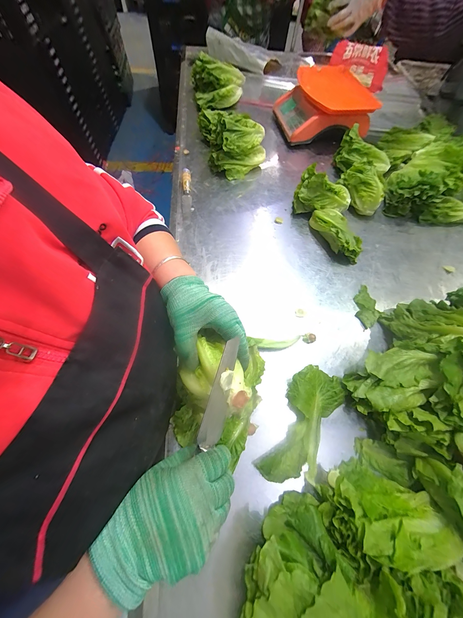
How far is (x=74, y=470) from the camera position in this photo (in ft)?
0.54

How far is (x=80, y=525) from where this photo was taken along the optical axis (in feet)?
0.54

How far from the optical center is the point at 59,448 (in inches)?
6.25

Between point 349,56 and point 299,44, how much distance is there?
22.12 inches

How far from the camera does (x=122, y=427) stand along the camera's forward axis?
0.20 m

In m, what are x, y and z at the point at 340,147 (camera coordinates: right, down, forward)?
(0.361, -0.534, 0.737)

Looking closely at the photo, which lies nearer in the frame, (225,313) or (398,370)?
(225,313)

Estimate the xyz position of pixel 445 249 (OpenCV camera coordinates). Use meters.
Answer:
(0.619, -0.173, 0.641)

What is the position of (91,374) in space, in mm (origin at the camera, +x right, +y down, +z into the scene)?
(-114, 53, 182)

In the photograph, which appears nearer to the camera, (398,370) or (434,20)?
(398,370)

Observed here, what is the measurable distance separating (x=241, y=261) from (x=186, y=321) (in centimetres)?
35.4

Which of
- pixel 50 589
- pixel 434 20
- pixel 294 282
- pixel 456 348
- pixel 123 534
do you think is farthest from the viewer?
pixel 434 20

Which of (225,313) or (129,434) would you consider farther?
(225,313)

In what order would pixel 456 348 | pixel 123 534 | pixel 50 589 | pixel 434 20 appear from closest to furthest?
1. pixel 50 589
2. pixel 123 534
3. pixel 456 348
4. pixel 434 20

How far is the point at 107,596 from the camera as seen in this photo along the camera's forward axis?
159 millimetres

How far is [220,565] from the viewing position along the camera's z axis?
326 millimetres

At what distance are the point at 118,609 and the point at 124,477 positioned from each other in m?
0.08

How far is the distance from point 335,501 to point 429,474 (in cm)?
15.9

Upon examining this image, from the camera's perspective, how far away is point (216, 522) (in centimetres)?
19.0

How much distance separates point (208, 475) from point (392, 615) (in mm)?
281

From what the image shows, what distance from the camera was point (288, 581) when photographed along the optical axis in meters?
0.26

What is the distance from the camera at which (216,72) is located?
850 mm

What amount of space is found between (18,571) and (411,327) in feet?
1.94
